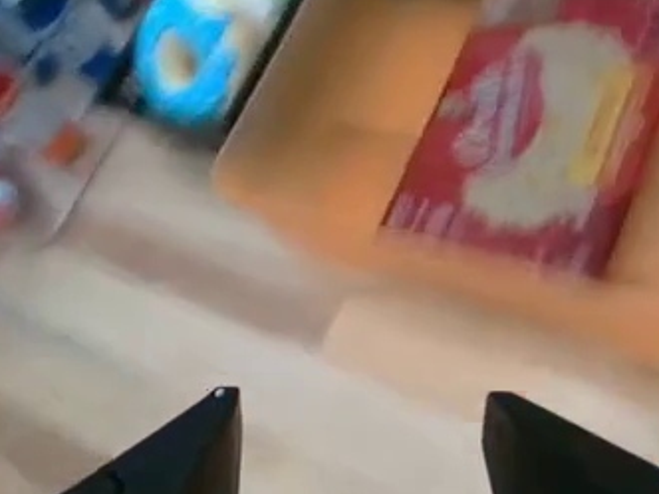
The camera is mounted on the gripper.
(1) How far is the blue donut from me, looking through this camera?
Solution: 351 millimeters
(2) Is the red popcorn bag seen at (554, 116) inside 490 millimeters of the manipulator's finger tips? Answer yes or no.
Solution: yes
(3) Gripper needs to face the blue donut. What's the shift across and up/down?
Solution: 73 millimeters to the left, 63 millimeters up
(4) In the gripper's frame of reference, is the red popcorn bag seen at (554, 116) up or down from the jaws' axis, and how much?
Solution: 33 millimeters up
